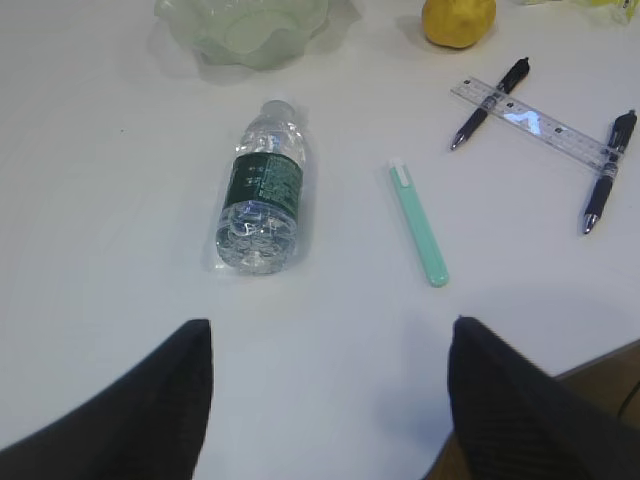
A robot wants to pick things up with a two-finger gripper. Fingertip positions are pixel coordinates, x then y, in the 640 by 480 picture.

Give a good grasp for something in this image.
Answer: [[228, 170], [315, 171]]

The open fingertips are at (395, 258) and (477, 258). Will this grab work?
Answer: No

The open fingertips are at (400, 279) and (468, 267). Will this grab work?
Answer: No

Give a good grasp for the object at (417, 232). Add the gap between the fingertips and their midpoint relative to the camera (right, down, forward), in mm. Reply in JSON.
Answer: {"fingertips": [[392, 221], [436, 211]], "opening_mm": 38, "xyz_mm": [78, -5, 406]}

